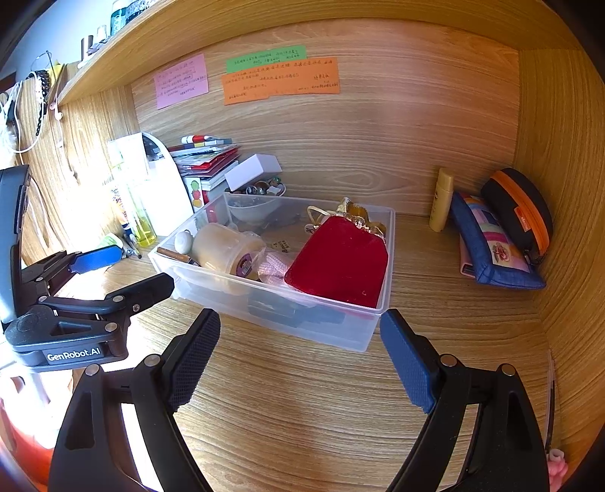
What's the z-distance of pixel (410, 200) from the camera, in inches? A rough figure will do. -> It's about 15 inches away.
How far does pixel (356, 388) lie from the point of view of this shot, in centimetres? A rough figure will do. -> Around 18 centimetres.
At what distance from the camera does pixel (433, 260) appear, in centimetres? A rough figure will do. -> Approximately 30 centimetres.
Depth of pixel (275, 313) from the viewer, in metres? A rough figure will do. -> I'd estimate 0.21 metres.
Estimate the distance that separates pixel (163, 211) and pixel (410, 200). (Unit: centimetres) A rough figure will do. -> My estimate is 45 centimetres.
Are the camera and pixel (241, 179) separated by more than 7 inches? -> yes
